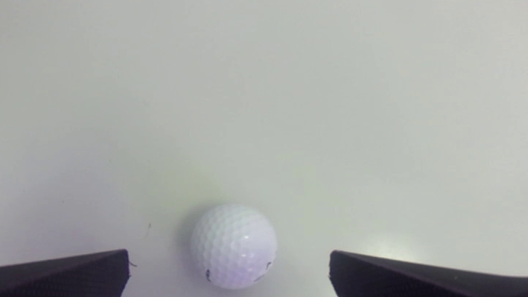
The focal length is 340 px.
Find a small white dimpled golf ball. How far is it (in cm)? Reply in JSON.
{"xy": [233, 246], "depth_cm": 15.0}
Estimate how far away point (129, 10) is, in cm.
23.9
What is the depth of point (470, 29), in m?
0.227
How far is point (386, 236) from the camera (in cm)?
18.6
